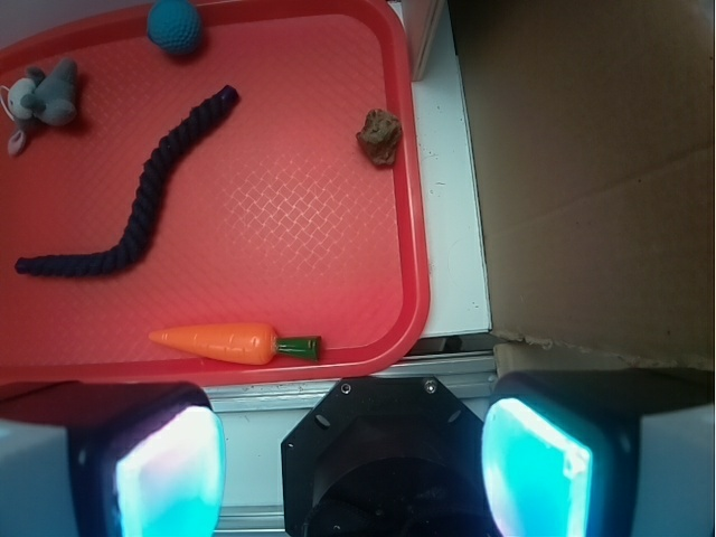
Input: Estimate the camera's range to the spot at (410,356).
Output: 27.7 cm
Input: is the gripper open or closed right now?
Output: it's open, with its two fingers spread well apart.
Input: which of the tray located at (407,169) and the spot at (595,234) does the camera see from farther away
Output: the tray located at (407,169)
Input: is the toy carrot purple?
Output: no, it's orange
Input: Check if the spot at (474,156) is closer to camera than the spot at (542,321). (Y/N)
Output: N
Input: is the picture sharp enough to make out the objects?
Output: yes, they're reasonably clear
